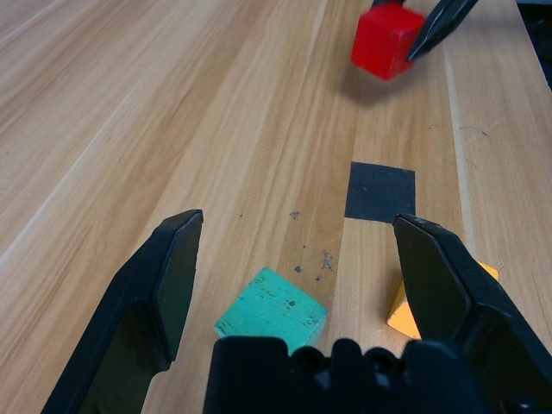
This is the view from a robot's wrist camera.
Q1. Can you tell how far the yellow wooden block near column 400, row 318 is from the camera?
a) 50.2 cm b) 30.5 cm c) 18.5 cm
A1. c)

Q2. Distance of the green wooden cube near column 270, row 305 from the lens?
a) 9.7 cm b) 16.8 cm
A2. b)

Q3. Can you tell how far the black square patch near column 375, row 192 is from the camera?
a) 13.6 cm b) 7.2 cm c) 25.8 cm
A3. c)

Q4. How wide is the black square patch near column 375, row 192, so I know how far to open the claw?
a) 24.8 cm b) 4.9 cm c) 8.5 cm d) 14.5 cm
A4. b)

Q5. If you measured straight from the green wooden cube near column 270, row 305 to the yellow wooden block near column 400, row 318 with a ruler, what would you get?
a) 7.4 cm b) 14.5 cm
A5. a)

